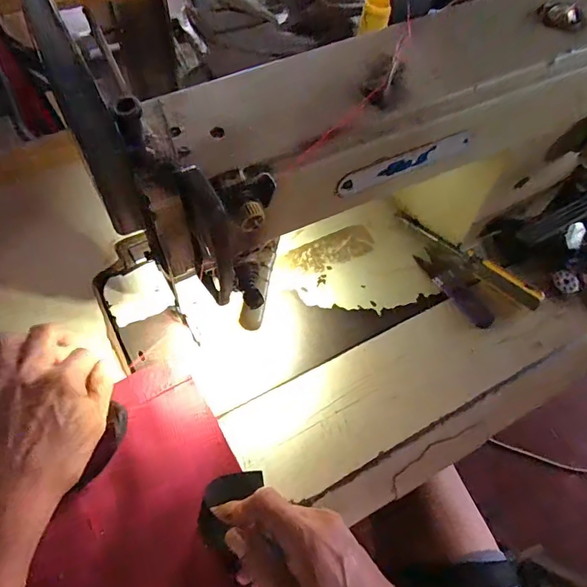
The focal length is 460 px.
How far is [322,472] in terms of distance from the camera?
37.2cm

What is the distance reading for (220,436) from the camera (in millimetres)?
376

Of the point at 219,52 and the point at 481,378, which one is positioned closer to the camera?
the point at 481,378

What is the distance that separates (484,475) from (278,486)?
999 mm

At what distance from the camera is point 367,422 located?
40.1cm

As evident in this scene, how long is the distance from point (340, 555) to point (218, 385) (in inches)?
7.12

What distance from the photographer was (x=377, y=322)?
0.45 metres

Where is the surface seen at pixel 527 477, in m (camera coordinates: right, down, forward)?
(0.590, 0.464, 1.155)

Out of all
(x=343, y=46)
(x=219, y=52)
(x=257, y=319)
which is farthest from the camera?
(x=219, y=52)

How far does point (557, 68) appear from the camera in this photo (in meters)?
0.31

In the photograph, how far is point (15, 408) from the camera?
0.30 m

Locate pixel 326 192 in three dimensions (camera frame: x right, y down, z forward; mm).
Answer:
(21, -64, 290)

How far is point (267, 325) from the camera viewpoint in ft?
1.45

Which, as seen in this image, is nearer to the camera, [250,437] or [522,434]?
[250,437]

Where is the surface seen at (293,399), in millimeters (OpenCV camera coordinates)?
(0, 93, 401)

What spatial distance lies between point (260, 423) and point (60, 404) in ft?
0.51

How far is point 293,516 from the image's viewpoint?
0.972ft

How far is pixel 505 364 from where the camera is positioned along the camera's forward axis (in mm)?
431

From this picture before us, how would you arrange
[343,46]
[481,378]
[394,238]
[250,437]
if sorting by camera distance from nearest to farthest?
[343,46] → [250,437] → [481,378] → [394,238]

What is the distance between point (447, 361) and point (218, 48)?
1394 millimetres

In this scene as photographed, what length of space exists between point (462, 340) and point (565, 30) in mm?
262

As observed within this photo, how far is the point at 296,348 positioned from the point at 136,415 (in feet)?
0.50

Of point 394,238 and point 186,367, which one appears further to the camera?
point 394,238
